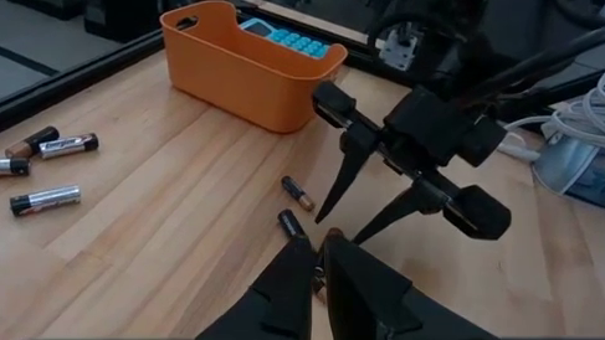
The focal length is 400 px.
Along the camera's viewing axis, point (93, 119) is 40.8 cm out.
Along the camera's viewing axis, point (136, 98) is 45.5 cm out.
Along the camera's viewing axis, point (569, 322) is 34.8 cm out.
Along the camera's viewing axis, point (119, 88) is 46.4 cm out.
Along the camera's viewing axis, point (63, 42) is 222.0 cm out.
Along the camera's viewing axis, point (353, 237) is 36.5 cm out.
